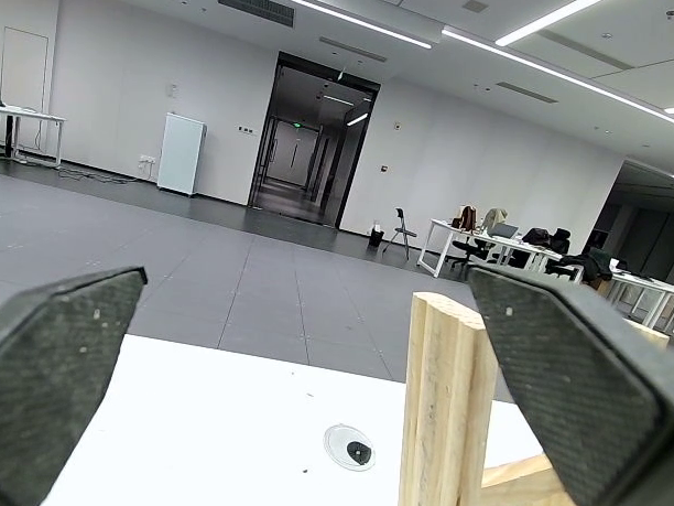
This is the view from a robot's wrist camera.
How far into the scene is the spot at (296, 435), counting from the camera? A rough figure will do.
0.36 m from the camera.
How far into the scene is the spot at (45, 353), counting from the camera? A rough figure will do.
0.06 m from the camera.
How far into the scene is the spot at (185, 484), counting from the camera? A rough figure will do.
0.27 m from the camera.
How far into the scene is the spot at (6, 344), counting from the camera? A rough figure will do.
0.05 m from the camera.
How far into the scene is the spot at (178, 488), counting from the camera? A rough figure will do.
0.27 m from the camera.
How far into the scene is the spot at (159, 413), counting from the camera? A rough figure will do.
0.34 m from the camera.
